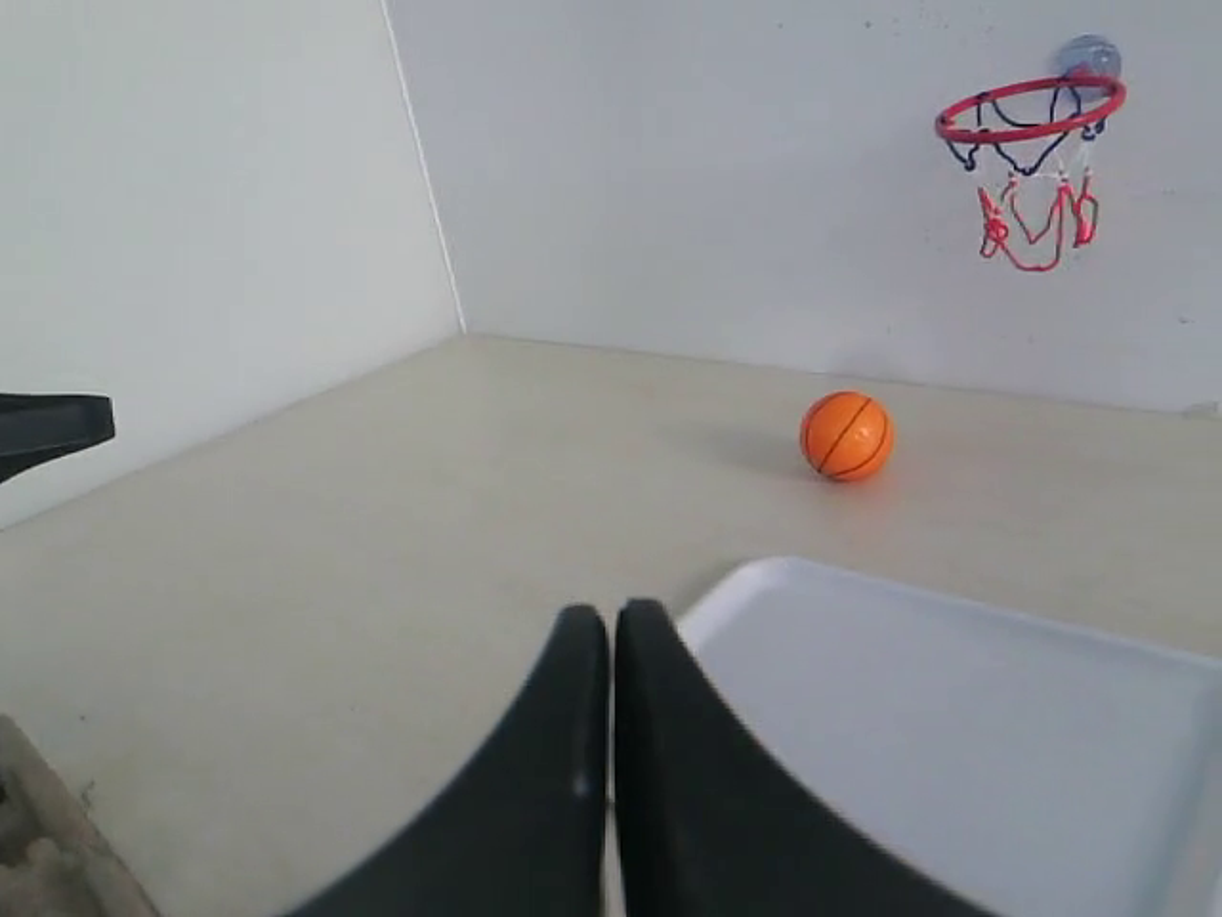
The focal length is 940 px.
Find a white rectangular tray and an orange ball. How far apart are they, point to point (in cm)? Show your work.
White rectangular tray: pixel (802, 583), depth ≈ 53.2 cm
Orange ball: pixel (844, 434), depth ≈ 59.4 cm
Gap across the image ≈ 9.2 cm
Depth gap = 59.4 - 53.2 = 6.2 cm
Distance = √(gap across the image² + depth gap²) = √(9.2² + 6.2²) = 11.1 cm
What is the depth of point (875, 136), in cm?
72.3
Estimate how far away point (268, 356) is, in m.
1.034
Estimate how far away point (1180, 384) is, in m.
0.633
